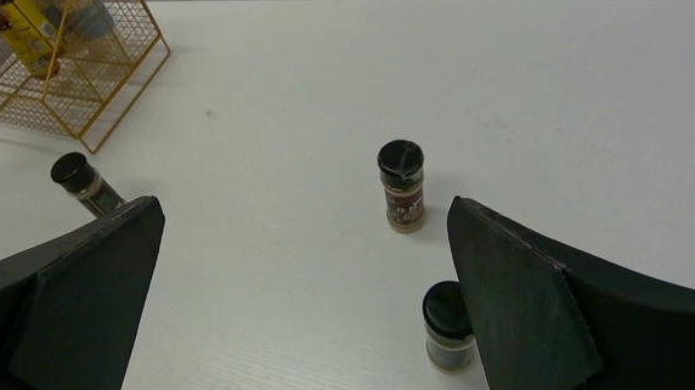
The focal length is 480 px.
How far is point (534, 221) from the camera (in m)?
0.463
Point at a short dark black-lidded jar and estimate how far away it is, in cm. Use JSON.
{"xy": [399, 159], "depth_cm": 41.8}
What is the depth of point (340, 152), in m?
0.569
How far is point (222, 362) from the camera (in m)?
0.445
